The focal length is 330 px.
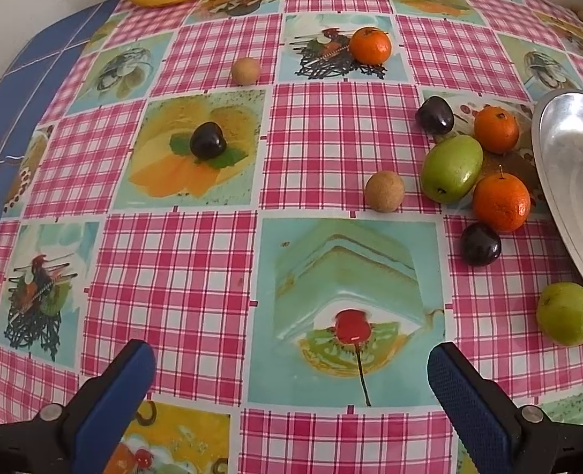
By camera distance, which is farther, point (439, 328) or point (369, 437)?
point (439, 328)

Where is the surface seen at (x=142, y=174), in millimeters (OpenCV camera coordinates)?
(-119, -50, 241)

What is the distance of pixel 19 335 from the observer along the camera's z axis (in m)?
0.20

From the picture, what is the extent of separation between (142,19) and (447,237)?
18.39 inches

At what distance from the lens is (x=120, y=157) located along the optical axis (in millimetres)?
252

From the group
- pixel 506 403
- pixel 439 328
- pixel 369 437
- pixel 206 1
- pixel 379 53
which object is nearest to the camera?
pixel 506 403

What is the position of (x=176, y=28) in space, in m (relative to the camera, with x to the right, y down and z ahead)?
(-0.137, -0.251, 0.320)

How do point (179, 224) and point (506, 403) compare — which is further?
point (179, 224)

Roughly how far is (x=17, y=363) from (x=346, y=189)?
30.0cm

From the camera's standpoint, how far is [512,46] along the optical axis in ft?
0.88

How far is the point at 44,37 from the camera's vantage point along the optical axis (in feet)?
1.38

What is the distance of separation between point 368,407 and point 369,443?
0.02 meters

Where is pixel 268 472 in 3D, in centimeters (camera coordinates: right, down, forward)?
(-1.3, 13.2, 15.1)

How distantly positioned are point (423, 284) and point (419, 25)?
0.28m

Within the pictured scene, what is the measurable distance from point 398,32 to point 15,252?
0.44 meters

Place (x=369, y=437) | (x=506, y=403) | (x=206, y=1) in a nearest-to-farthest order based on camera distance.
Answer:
(x=506, y=403)
(x=369, y=437)
(x=206, y=1)

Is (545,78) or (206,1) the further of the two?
(206,1)

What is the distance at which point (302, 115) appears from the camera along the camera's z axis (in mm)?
245

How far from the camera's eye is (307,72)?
265mm

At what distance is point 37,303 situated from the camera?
20.6cm

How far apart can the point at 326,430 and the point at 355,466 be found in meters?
0.03

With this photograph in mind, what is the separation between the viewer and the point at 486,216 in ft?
0.58

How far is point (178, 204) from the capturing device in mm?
225
